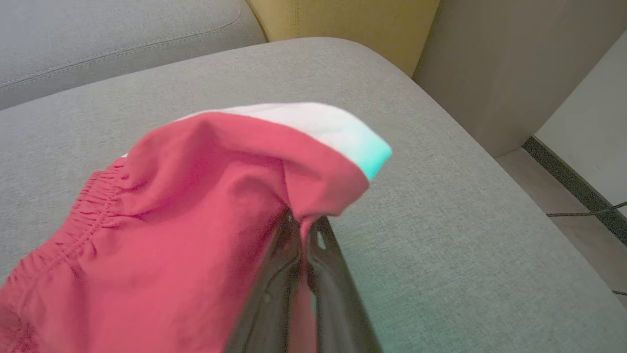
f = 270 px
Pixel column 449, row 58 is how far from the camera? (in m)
about 0.537 m
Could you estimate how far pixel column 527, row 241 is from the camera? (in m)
about 0.193 m
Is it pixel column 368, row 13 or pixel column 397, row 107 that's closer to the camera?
pixel column 397, row 107
